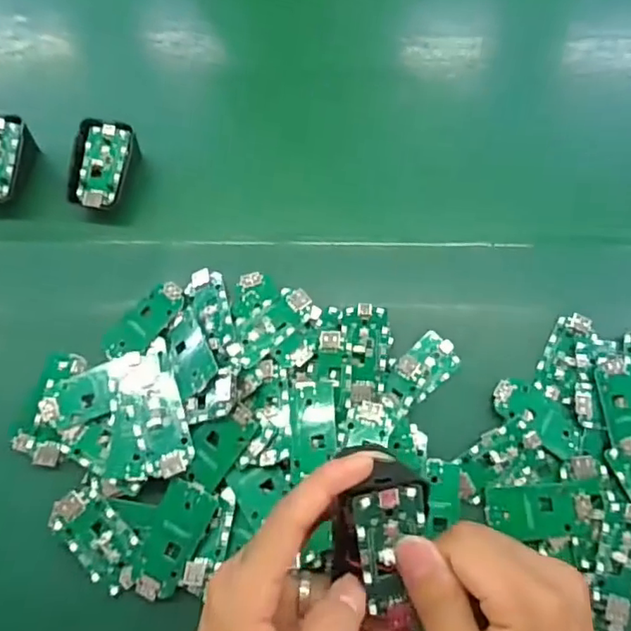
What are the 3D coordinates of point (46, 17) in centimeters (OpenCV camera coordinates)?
(-38.3, -43.0, 77.8)

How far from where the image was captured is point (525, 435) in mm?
369

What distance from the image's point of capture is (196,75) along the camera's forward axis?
0.74 metres

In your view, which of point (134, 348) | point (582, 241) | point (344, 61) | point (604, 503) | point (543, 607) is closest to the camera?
point (543, 607)

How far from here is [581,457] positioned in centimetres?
36.4

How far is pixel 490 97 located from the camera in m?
0.64

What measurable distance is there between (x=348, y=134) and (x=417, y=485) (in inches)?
23.38

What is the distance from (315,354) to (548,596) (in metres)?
0.20

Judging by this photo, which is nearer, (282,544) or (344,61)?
(282,544)

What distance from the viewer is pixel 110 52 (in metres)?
0.80

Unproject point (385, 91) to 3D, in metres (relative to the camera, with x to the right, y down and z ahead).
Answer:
(0.095, -0.304, 0.714)

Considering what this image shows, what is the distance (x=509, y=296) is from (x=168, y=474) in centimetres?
46.7

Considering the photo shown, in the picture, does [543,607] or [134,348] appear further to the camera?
[134,348]

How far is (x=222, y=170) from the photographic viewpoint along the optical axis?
0.81m

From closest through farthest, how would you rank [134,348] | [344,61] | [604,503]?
[604,503] → [134,348] → [344,61]

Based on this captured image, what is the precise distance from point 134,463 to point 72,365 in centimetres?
8.3

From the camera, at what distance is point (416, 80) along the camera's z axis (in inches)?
27.10

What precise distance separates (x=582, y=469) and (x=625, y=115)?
35.2 cm

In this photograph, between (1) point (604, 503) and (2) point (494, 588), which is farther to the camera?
(1) point (604, 503)

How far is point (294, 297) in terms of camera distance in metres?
0.40

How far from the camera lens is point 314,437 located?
36.5cm

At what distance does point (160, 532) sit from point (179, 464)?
4.1 centimetres

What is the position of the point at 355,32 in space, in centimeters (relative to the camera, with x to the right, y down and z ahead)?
(5.4, -37.7, 69.1)
